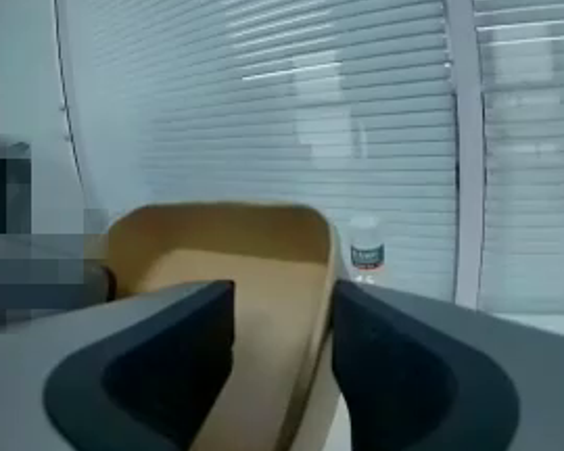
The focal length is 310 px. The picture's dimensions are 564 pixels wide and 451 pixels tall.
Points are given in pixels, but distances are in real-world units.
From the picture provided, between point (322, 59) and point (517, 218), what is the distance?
1.238 feet

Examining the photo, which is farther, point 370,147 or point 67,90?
point 67,90

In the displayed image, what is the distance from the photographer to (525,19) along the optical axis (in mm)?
275

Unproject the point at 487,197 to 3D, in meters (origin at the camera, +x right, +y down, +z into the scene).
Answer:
(0.291, -0.027, 0.402)

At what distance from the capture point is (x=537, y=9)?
26.1cm

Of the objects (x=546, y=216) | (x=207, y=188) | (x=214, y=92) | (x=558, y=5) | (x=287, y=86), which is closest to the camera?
(x=558, y=5)

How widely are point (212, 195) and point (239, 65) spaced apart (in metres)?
0.280

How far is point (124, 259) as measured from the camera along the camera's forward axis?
17.3 cm

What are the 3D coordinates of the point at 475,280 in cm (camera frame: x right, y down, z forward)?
(27.6, 9.2, 42.6)

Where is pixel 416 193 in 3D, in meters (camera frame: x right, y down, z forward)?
(0.205, -0.043, 0.458)

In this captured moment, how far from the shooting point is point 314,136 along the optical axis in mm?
502

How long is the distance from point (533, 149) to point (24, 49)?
1.583 m

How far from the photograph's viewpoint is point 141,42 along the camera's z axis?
605 millimetres

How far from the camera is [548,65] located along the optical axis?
0.943 ft

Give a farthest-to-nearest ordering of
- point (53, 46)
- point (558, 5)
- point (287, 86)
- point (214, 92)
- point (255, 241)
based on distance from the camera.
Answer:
point (53, 46) > point (214, 92) > point (287, 86) > point (558, 5) > point (255, 241)

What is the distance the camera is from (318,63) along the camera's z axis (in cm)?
44.3

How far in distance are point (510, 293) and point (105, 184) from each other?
1007 millimetres

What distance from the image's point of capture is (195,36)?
53.1cm

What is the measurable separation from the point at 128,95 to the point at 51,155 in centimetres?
58.6

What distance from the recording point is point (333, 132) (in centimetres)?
48.3

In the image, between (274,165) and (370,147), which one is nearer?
(370,147)

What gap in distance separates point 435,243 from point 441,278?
0.213ft

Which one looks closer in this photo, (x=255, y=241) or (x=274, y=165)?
(x=255, y=241)
